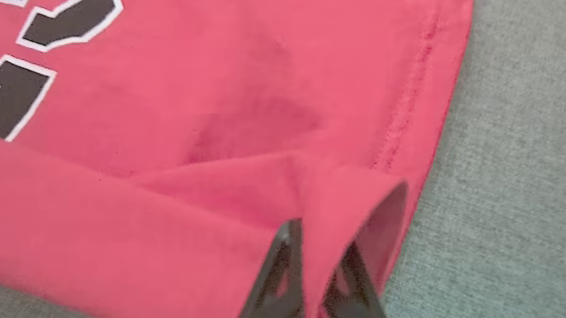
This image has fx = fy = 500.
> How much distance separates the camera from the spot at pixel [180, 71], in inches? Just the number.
7
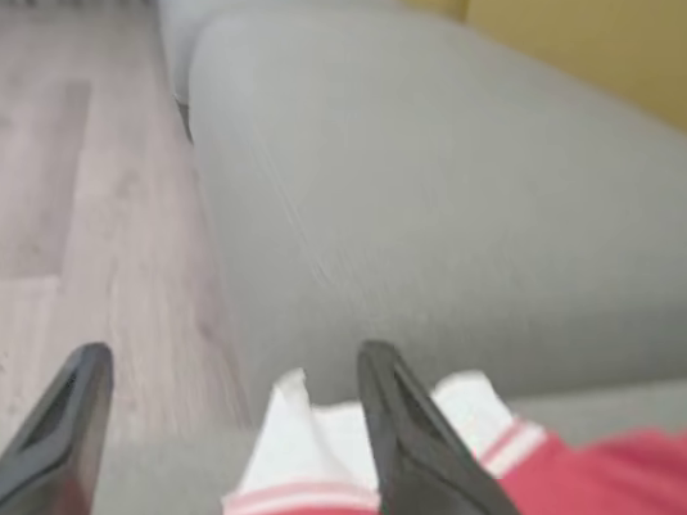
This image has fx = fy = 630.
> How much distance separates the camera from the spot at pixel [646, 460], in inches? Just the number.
11
